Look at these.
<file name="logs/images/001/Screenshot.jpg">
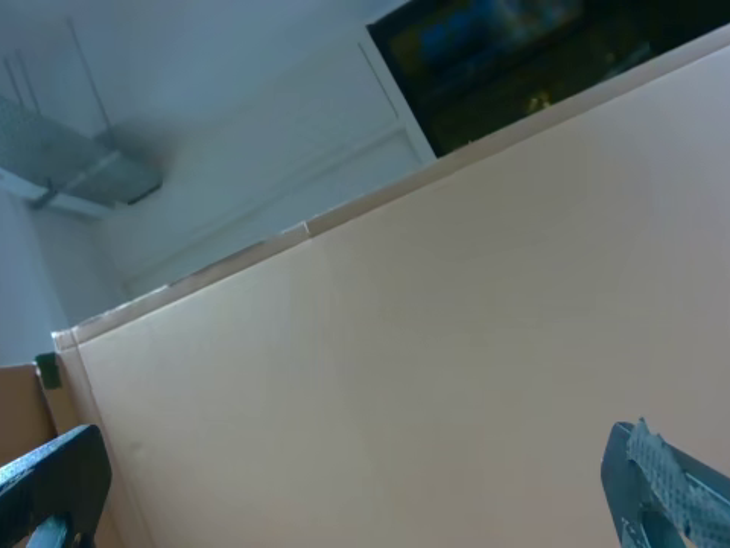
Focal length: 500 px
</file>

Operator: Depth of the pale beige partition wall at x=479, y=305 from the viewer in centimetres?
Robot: Roughly 82.6 cm from the viewpoint.
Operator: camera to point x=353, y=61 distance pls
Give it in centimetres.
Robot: Around 273.7 cm.
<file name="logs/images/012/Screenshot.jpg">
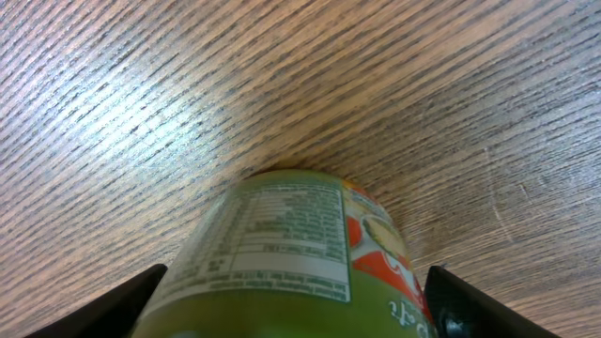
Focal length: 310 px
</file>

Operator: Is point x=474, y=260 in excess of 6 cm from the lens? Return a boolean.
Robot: true
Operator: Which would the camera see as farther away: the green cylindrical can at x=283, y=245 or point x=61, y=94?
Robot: The more distant is point x=61, y=94.
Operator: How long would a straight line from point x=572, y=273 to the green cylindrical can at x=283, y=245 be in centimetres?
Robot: ~10.5 cm
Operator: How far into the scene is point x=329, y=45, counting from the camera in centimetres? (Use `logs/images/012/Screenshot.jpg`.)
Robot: Its depth is about 8.1 cm.
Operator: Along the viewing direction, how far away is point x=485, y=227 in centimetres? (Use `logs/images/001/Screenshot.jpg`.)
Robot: 84.0 cm or so.
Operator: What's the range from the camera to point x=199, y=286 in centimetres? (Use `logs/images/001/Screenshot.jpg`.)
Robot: It's roughly 90.1 cm from the lens.
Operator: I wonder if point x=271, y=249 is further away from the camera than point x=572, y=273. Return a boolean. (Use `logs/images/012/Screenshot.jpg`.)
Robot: false
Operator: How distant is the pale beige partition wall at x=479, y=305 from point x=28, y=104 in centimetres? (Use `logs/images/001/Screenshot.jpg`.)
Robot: I get 268.0 cm.
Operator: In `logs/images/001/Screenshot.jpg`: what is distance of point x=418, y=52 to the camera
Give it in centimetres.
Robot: Its depth is about 269.6 cm.
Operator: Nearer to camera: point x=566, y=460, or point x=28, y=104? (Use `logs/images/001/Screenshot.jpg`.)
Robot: Closer: point x=566, y=460
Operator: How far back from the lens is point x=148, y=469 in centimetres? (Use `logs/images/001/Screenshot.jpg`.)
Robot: 86.9 cm.
